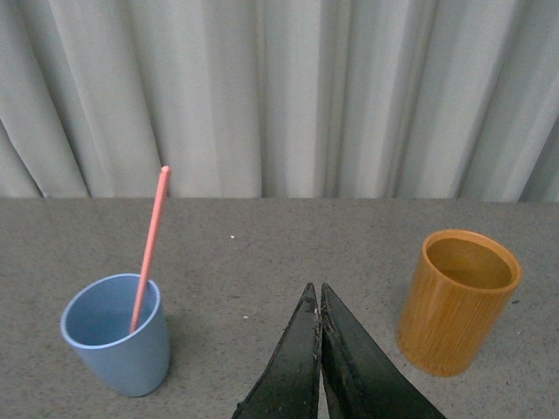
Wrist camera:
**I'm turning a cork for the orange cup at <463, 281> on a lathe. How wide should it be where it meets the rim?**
7.5cm

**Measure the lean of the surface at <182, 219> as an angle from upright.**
90 deg

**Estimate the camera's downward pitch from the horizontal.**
35 deg

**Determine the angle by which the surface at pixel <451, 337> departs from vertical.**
1 deg

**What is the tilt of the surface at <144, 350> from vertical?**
7 deg

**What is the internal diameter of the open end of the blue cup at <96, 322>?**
7.1cm

